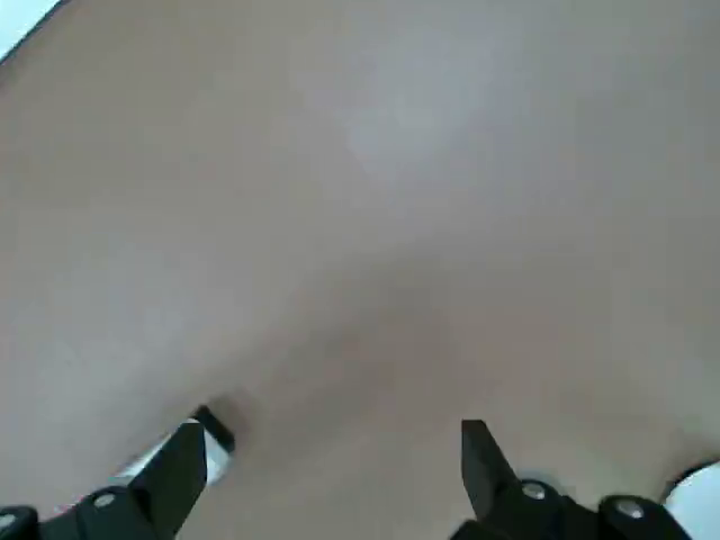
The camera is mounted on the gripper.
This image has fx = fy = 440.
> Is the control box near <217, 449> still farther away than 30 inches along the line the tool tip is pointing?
no
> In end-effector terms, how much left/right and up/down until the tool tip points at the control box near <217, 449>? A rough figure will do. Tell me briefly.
Jog 7 inches to the left and 8 inches down.
